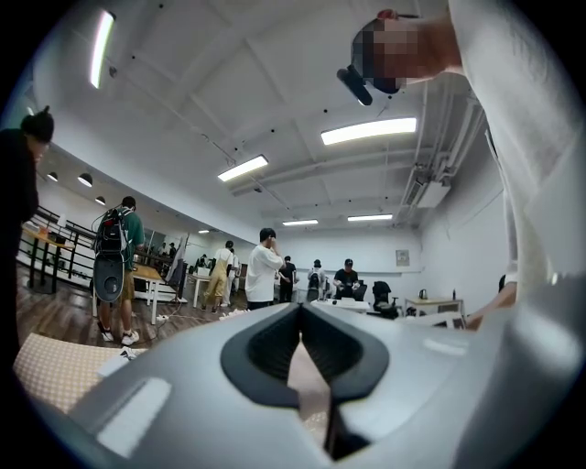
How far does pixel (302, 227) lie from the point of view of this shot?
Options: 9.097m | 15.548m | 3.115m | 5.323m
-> 5.323m
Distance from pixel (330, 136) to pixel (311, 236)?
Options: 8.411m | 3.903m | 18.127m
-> 3.903m
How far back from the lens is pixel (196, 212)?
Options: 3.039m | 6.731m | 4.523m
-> 3.039m
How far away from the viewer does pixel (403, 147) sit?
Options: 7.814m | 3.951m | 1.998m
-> 1.998m
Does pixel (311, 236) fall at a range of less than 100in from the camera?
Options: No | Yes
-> No
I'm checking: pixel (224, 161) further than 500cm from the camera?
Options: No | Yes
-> No
